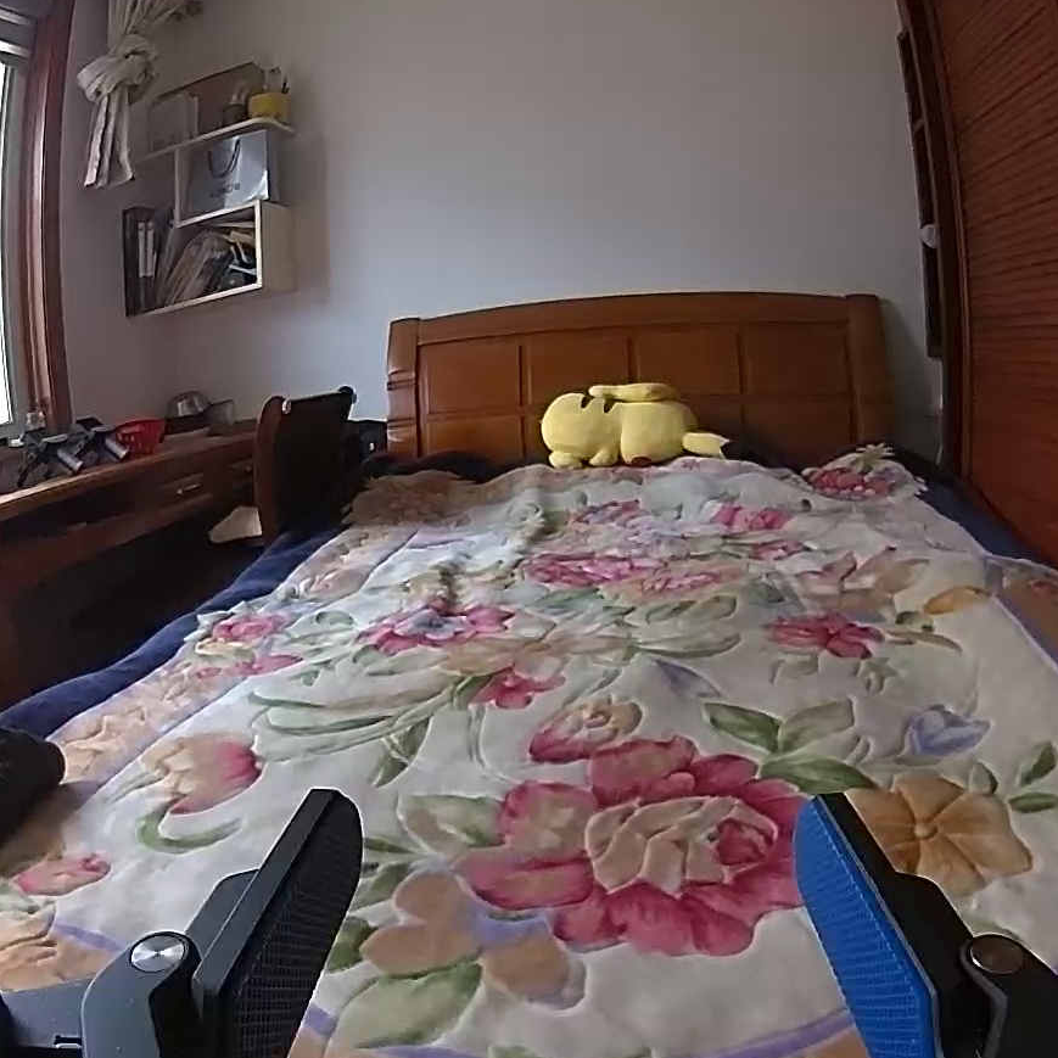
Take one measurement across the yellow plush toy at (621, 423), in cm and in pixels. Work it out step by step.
Actual size ≈ 36.7 cm
Opposite edges: (541, 429), (694, 419)
Apparent size = √((694 − 541)² + (429 − 419)²) = 153 px
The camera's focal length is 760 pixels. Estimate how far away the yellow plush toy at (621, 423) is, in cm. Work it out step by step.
Distance from the camera = focal length × actual size / apparent size = 760 × 36.7 / 153 = 182.3 cm
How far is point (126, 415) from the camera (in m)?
1.90
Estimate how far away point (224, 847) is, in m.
0.50
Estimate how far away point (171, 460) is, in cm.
166.4
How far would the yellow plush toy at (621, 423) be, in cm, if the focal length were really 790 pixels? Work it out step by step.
Distance from the camera = focal length × actual size / apparent size = 790 × 36.7 / 153 = 189.5 cm
